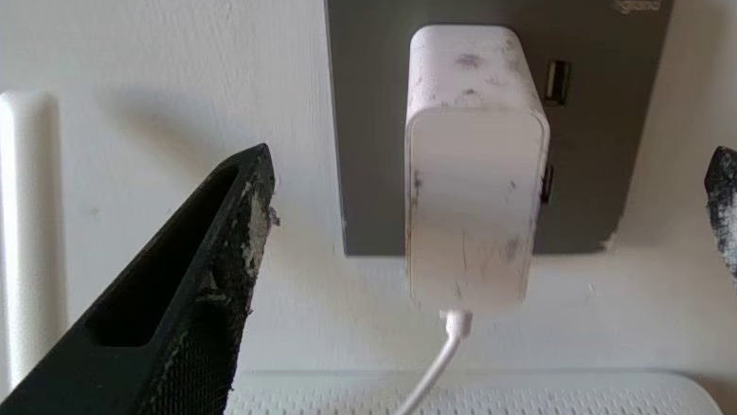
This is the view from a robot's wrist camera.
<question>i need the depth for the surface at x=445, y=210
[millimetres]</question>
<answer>140 millimetres.</answer>
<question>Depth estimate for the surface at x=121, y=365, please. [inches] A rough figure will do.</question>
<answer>3 inches.</answer>
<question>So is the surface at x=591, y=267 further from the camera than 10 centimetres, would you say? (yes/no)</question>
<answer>Yes.</answer>
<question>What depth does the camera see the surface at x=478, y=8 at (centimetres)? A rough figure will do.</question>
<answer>15 centimetres.</answer>
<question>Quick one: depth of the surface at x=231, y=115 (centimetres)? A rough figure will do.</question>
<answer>18 centimetres.</answer>
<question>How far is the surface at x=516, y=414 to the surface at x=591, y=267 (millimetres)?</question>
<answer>66 millimetres.</answer>
